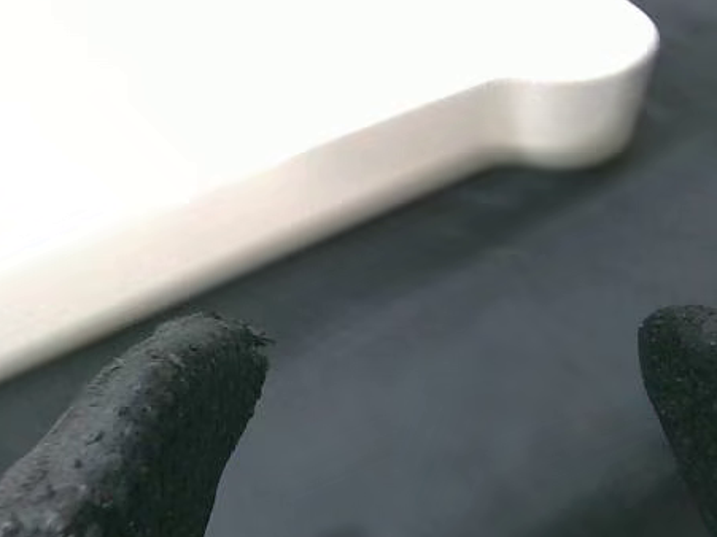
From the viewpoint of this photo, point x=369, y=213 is 8.7 inches away.
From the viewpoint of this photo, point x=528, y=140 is 9.0 inches away.
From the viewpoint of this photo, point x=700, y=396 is 3.2 inches away.
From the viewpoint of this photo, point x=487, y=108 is 8.5 inches away.
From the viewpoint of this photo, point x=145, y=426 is 2.7 inches away.
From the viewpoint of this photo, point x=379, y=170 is 8.3 inches away.
